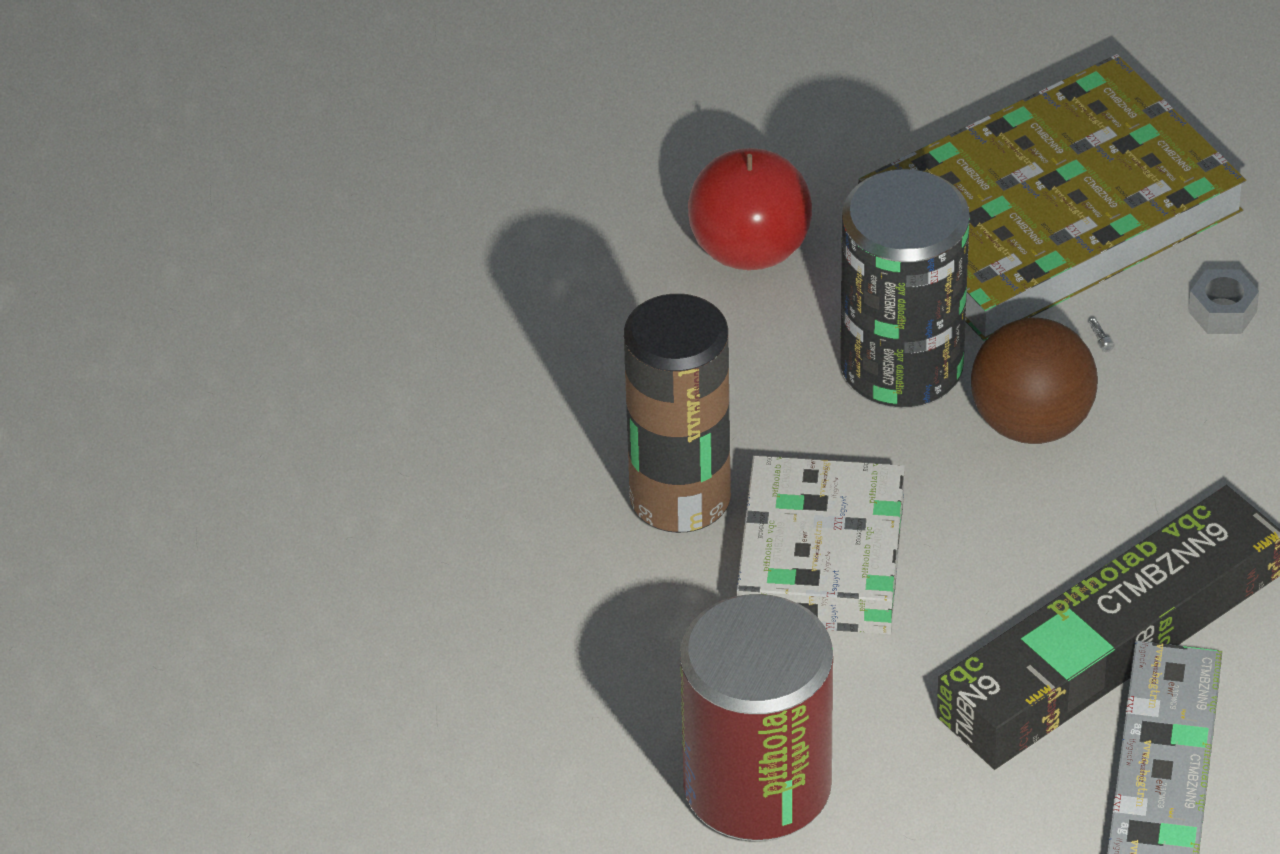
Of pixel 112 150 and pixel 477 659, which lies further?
pixel 112 150

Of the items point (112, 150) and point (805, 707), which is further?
point (112, 150)

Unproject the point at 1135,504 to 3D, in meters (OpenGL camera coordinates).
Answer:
(0.259, -0.041, -2.576)

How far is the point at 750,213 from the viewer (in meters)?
2.649

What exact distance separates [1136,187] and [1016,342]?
173 mm

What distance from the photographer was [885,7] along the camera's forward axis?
111.43 inches

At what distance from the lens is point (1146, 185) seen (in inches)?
106.15

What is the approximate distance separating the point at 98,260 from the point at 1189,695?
2.197 ft

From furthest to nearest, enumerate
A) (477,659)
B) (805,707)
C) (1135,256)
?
(1135,256)
(477,659)
(805,707)

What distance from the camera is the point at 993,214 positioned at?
105.68 inches

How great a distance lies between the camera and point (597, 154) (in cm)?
275.6

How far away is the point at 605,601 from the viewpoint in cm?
254.1

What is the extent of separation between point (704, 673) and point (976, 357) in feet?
1.005

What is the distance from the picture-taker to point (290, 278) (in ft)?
8.853

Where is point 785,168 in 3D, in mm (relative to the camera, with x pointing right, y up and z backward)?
(79, 140, -2666)

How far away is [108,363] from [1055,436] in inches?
20.19

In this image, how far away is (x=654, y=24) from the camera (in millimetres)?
2825
